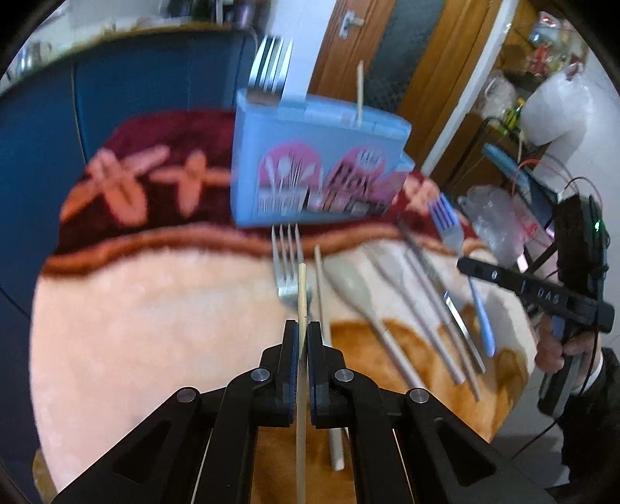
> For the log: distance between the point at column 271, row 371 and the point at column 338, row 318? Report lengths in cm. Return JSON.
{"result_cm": 10.5}
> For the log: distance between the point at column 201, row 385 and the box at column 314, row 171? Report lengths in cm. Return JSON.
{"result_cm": 17.9}
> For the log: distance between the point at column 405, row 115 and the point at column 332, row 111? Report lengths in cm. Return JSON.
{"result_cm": 133.9}
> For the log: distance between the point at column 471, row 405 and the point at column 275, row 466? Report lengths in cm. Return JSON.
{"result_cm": 17.6}
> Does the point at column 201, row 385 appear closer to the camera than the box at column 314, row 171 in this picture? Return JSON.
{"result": true}
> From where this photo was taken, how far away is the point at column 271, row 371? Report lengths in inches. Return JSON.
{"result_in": 3.2}
